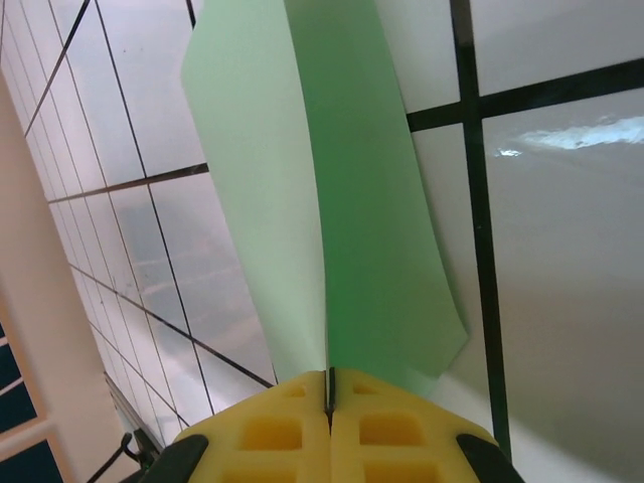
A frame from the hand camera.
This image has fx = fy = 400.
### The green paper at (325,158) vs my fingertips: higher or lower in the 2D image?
higher

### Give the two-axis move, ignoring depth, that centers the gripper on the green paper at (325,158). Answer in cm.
0.1 cm to the left / 4.7 cm up

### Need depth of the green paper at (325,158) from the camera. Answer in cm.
10.2 cm

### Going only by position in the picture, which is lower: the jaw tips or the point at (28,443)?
the point at (28,443)

